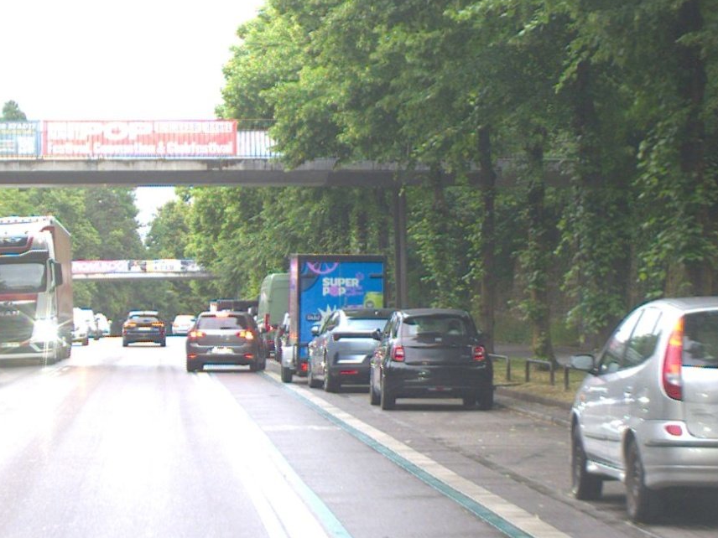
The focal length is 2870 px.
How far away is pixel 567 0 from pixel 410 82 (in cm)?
1566

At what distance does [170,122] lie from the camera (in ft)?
243

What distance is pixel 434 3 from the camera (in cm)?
4429

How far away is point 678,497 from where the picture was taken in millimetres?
20031

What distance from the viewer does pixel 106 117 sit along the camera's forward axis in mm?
74034

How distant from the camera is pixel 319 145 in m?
69.0

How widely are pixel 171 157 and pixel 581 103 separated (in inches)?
1228

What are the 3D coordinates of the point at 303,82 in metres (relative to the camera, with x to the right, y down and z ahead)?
(-1.35, -4.48, 69.56)

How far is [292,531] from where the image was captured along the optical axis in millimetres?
19510

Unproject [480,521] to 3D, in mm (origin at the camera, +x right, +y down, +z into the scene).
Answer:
(860, 1789, 20500)

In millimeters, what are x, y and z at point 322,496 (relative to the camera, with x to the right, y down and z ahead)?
(-291, 1830, 23224)

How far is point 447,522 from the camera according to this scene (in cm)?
2103

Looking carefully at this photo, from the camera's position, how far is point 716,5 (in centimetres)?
3718

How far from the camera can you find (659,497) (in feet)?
67.1
